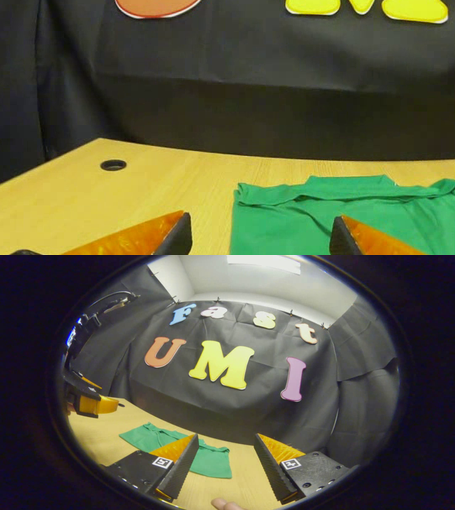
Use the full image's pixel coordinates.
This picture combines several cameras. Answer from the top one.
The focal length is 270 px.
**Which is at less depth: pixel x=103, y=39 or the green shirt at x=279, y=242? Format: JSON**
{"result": "green shirt at x=279, y=242"}

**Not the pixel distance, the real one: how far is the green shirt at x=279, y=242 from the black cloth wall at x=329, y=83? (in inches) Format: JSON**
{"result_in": 12.6}

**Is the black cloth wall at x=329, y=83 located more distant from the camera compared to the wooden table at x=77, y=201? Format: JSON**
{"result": true}

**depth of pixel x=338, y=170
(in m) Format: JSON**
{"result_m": 0.438}

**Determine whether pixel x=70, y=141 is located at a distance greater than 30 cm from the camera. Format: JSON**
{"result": true}

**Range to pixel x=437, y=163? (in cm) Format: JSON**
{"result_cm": 40.1}

